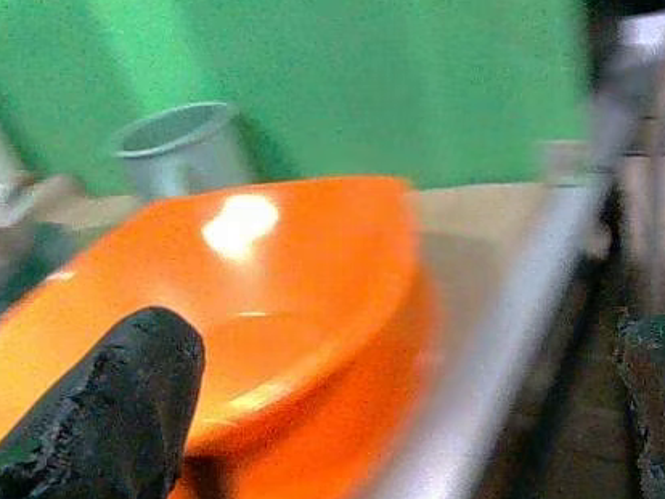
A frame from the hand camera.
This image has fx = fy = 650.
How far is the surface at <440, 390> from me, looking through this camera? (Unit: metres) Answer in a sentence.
The camera sees the surface at <440, 390> at a depth of 0.285 m.
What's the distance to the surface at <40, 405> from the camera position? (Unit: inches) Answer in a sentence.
From where the picture was taken, the surface at <40, 405> is about 2.7 in away.
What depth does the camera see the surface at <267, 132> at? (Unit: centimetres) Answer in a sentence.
In camera coordinates, the surface at <267, 132> has a depth of 47.7 cm.
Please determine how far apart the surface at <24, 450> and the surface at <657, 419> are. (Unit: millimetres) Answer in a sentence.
Measured point to point, the surface at <24, 450> and the surface at <657, 419> are 77 mm apart.
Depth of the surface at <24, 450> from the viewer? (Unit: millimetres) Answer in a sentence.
Measured from the camera, the surface at <24, 450> is 62 mm away.
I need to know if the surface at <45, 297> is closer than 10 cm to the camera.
No.
